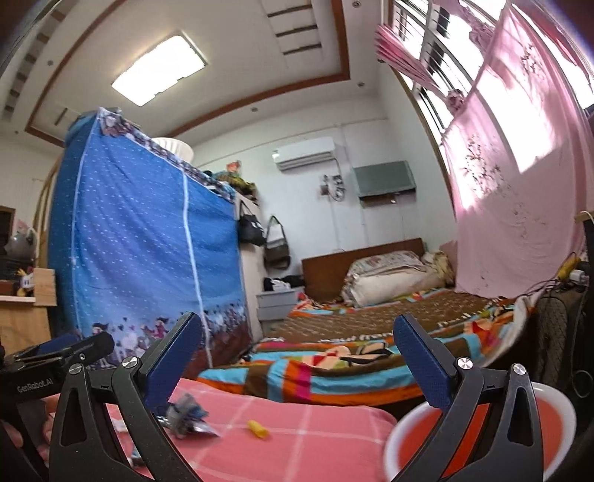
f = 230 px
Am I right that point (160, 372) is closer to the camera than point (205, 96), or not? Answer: yes
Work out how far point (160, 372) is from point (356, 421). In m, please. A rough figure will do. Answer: 0.3 meters
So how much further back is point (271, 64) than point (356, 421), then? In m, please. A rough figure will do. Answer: 2.0 meters
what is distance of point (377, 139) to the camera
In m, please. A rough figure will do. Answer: 2.7 meters
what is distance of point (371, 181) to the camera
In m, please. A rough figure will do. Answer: 2.5 meters
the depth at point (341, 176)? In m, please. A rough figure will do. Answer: 2.7 meters
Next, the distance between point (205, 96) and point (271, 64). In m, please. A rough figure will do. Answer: 1.0 meters
